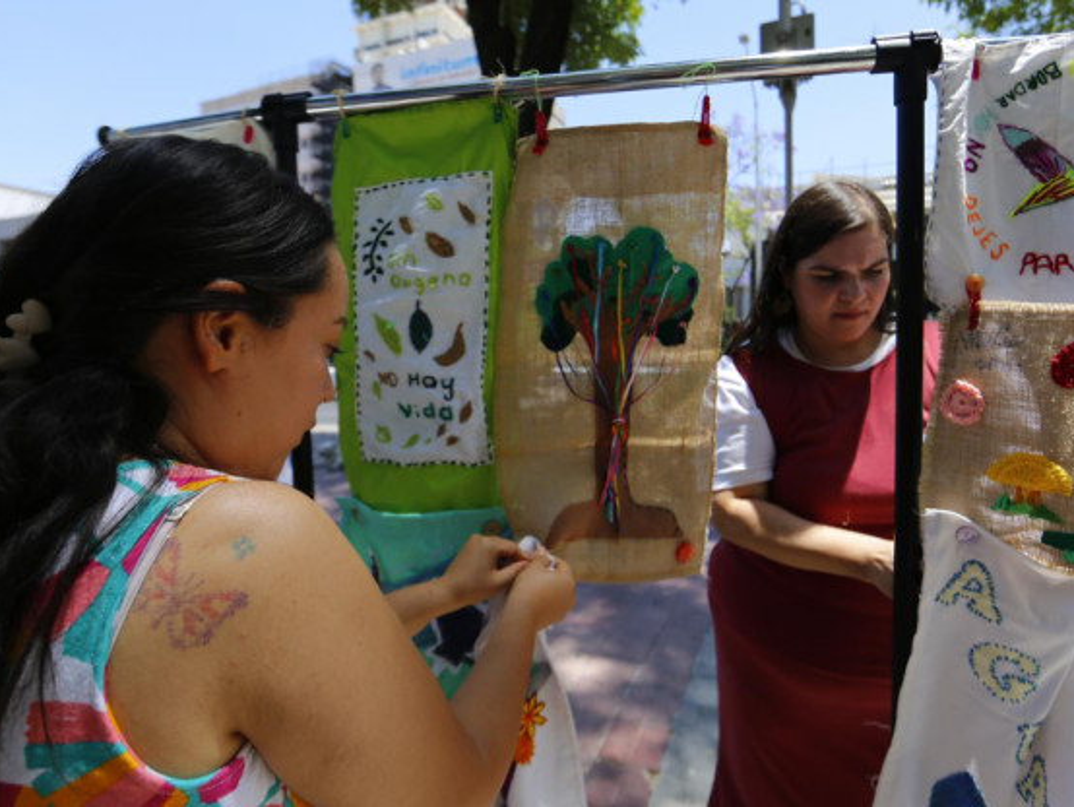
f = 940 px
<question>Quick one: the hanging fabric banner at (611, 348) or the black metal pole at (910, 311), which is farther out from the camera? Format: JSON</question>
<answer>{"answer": "hanging fabric banner"}</answer>
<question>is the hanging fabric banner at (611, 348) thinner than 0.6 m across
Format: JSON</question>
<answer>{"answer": true}</answer>
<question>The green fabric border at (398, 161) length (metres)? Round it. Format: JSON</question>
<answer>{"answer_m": 0.52}</answer>
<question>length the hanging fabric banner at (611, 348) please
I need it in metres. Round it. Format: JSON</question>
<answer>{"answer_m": 0.55}</answer>
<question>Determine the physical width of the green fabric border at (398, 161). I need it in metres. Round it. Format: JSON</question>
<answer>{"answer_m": 0.20}</answer>
